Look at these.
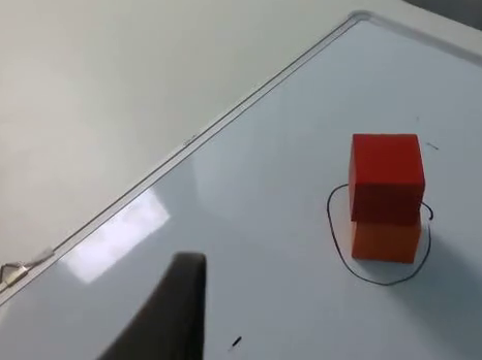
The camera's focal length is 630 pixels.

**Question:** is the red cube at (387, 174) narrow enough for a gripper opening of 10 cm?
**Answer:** Yes

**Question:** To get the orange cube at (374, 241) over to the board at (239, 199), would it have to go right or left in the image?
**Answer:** Left

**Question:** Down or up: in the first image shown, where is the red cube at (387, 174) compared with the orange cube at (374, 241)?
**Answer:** Up

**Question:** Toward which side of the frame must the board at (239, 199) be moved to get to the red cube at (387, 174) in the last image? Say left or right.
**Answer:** Right

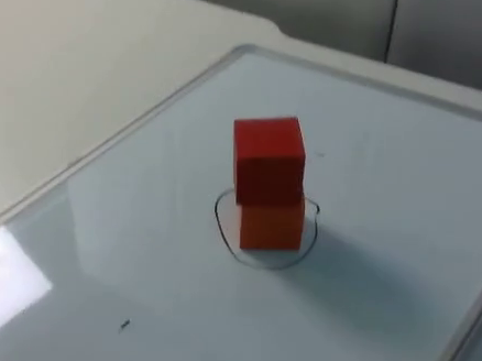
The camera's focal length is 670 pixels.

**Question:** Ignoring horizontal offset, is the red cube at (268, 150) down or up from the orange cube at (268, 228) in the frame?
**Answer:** Up

